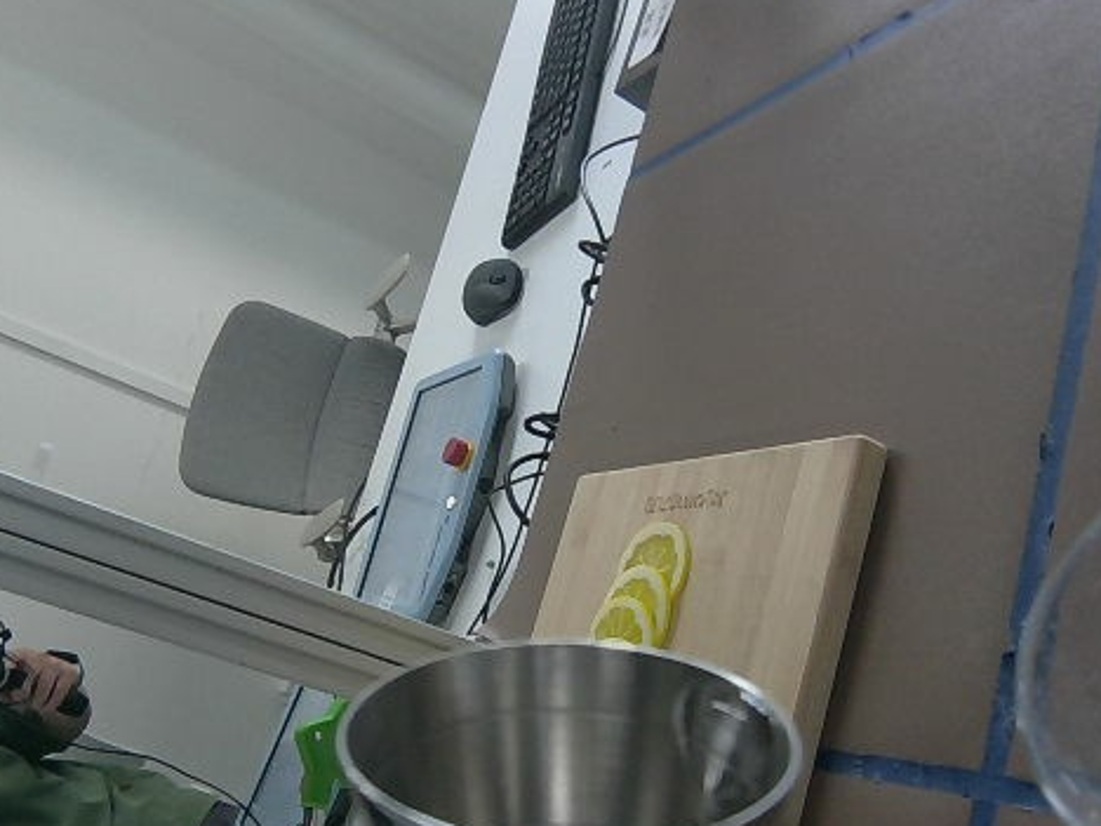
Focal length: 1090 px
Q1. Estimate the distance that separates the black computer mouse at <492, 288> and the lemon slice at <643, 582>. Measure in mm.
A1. 729

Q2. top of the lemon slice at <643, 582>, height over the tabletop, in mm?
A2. 26

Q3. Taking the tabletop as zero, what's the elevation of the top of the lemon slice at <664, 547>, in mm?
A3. 20

